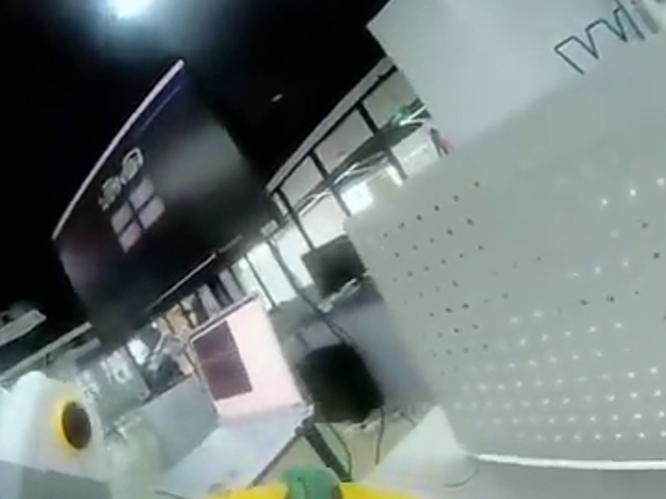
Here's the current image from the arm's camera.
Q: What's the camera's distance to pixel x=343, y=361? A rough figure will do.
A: around 2.6 m
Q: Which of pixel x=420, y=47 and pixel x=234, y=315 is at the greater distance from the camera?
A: pixel x=420, y=47
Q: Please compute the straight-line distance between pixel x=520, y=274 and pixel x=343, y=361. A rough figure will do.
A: around 2.4 m
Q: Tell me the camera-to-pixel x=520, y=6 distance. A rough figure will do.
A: around 2.1 m
